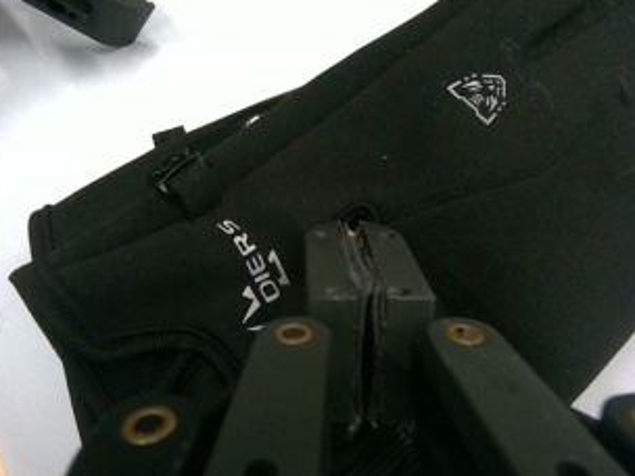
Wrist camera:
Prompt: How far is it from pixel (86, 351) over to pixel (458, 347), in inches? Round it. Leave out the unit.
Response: 3

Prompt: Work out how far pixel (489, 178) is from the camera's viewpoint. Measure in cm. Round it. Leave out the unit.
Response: 13

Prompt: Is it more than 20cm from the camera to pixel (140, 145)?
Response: no

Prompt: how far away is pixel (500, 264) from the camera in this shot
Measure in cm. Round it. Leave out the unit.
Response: 12

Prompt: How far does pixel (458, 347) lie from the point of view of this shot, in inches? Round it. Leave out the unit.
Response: 3

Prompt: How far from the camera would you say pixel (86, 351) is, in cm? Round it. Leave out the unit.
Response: 9

